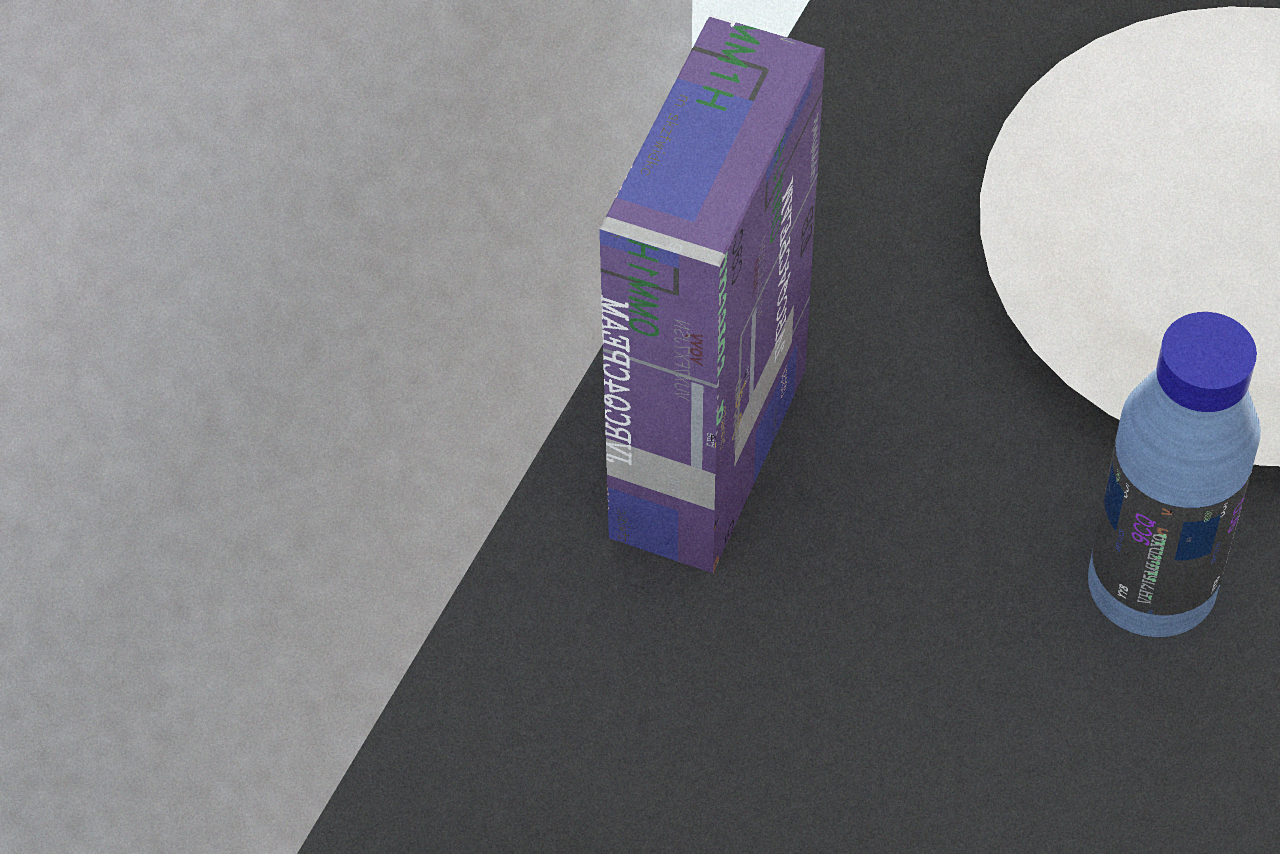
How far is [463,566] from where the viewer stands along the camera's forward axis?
1925 millimetres

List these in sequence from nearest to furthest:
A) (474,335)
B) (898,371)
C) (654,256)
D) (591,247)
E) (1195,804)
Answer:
(654,256) → (1195,804) → (898,371) → (474,335) → (591,247)

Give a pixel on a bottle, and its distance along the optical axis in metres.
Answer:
[1177, 480], 1.024 metres

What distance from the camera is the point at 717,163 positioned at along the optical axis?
99.2 cm

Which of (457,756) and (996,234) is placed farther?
(996,234)

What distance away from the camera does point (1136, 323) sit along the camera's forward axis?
1175 mm

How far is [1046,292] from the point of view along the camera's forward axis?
46.14 inches

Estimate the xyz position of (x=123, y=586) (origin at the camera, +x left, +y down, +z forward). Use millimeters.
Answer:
(236, 73, 1444)

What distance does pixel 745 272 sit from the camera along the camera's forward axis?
1010 mm

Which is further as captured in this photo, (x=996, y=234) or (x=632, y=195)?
(x=996, y=234)

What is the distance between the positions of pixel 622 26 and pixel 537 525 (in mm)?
740

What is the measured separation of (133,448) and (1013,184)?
0.43m

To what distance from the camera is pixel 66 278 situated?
1273mm

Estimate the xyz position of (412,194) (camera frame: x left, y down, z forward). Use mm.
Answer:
(115, -118, 1605)

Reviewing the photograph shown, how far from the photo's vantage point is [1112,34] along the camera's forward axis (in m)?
1.24

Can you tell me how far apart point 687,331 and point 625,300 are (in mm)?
22

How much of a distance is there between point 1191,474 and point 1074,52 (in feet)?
0.87

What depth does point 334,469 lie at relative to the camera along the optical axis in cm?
164.8
